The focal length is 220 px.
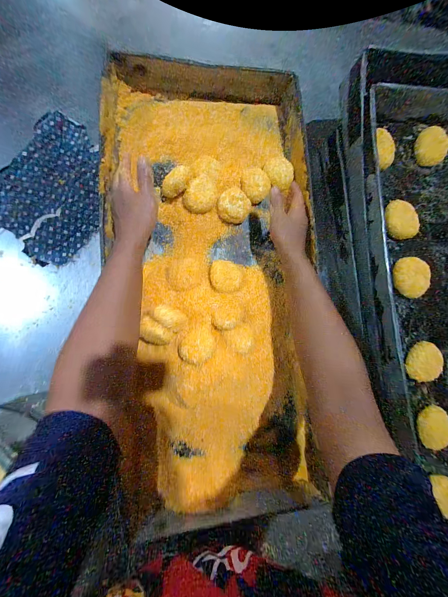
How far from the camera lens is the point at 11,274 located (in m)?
0.401

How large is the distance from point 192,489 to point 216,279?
393 millimetres

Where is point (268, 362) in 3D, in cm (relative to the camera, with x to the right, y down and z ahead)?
(8.8, 12.7, 43.0)

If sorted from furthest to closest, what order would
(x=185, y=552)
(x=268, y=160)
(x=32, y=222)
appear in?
(x=268, y=160), (x=32, y=222), (x=185, y=552)

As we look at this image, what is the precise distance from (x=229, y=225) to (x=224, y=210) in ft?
0.123

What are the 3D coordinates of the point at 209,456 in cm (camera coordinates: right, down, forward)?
(-2.9, 31.2, 42.5)

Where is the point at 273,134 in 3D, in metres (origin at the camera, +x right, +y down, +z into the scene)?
(0.111, -0.370, 0.489)

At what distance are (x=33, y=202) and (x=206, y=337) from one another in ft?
1.333

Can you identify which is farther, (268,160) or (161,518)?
(268,160)

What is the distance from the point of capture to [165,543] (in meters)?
0.353

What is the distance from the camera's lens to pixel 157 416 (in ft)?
1.326

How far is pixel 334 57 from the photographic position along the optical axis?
0.450 metres

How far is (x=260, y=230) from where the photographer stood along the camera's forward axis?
1.524 feet

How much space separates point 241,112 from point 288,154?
0.463ft

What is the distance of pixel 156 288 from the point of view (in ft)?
1.317

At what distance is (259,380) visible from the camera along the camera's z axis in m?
0.419

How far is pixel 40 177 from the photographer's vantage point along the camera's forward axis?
15.93 inches

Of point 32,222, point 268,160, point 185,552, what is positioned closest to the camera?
point 185,552

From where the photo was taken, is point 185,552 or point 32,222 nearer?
point 185,552

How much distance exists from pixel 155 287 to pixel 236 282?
153 mm

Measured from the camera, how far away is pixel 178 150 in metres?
0.448

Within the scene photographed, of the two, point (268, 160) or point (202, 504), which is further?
point (268, 160)

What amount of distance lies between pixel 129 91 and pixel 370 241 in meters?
0.546
